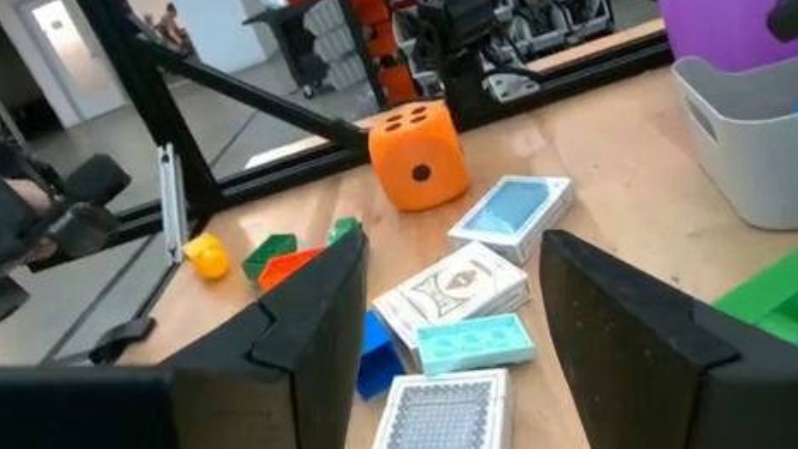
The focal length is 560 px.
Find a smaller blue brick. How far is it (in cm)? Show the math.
Pixel: (485, 341)
Endpoints: (419, 352), (526, 336)
Size in pixels = √((526 - 419)² + (352 - 336)²) = 108 px
Actual size ≈ 6.2 cm
Distance from the camera = focal length · actual size / size in pixels = 560 · 6.2 / 108 = 32.1 cm
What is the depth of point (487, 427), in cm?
26.8
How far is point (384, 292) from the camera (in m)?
0.431
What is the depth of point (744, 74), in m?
0.422
